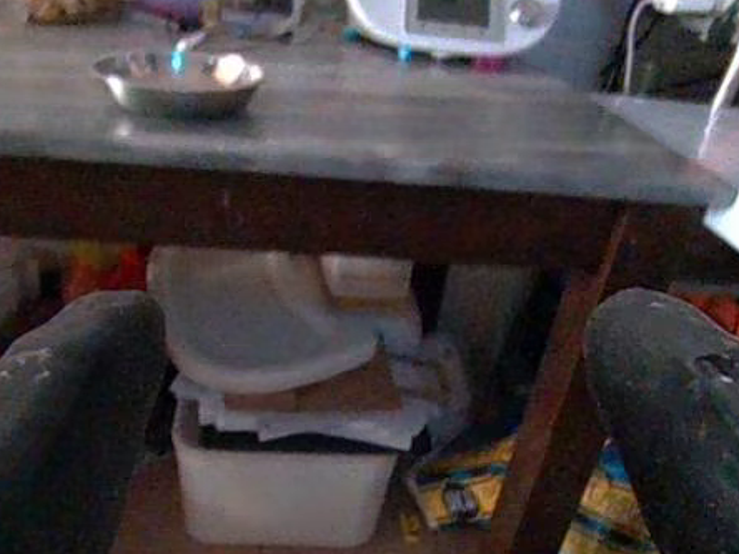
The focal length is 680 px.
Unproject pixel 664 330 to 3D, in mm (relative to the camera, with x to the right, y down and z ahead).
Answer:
(37, 7, 87)

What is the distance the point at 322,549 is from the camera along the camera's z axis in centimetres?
102.9

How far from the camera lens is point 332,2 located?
1038mm

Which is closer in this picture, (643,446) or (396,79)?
(643,446)

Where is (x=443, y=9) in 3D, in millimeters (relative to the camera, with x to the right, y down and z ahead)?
(89, -324, 827)

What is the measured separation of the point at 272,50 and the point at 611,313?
2.475ft

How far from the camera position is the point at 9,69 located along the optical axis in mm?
585

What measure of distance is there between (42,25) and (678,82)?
0.865m

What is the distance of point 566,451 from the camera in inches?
26.92

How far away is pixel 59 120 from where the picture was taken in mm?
470

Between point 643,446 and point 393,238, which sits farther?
point 393,238

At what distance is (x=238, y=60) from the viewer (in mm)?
566

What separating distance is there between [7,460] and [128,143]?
0.427m

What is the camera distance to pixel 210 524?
98.6 centimetres

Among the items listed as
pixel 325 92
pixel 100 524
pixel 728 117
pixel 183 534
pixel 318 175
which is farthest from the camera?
pixel 183 534

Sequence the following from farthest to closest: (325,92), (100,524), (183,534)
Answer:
(183,534)
(325,92)
(100,524)

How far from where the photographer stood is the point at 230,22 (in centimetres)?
86.1

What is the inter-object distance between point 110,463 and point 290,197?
43.5 centimetres

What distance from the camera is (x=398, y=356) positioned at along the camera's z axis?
3.461ft

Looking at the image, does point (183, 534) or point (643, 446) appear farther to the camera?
point (183, 534)

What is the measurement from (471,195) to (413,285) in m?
0.711

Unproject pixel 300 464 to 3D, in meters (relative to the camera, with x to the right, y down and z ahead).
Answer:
(-0.095, 0.258, 0.921)

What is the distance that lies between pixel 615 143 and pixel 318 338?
1.772ft
